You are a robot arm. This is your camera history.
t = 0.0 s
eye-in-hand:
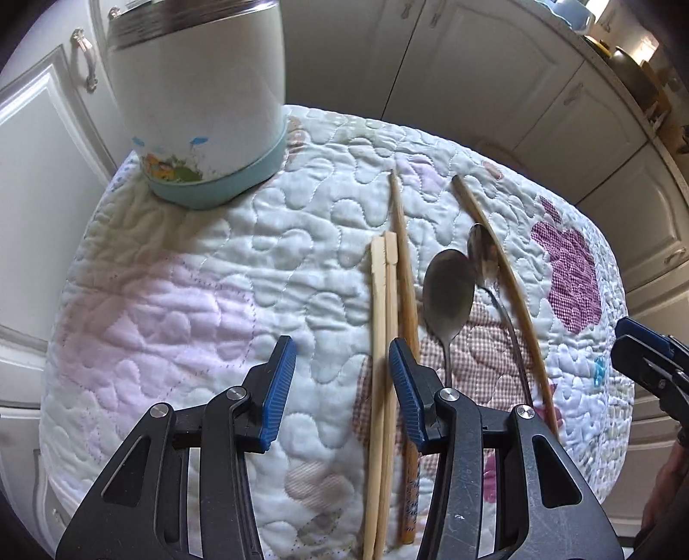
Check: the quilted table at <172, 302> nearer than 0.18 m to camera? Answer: yep
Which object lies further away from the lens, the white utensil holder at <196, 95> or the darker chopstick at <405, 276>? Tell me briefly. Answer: The darker chopstick is more distant.
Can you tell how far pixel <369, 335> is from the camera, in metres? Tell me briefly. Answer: 0.134 m or so.
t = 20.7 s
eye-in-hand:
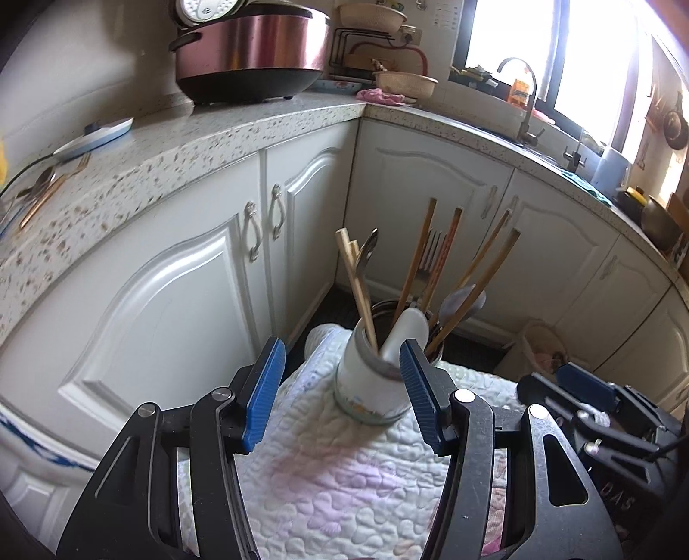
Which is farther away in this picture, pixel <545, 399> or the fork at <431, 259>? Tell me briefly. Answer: That's the fork at <431, 259>.
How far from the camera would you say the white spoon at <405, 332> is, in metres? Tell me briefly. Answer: Close to 0.224 m.
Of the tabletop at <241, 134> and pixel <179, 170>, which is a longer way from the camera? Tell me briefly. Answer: The tabletop at <241, 134> is more distant.
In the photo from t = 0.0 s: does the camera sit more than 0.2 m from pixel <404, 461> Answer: nope
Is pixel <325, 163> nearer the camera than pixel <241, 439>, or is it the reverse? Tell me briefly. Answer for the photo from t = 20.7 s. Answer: Closer: pixel <241, 439>
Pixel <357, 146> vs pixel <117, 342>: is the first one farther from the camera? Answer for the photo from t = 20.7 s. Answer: yep
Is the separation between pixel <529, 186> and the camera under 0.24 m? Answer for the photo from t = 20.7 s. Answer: nope
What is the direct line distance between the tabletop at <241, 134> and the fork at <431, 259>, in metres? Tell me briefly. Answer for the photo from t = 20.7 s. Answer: Around 0.251 m, point to point.
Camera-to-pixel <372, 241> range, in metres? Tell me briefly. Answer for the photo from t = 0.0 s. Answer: 0.150 m or so.
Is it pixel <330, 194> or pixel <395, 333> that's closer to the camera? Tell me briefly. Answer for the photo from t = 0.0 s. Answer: Pixel <395, 333>, by the look of it.
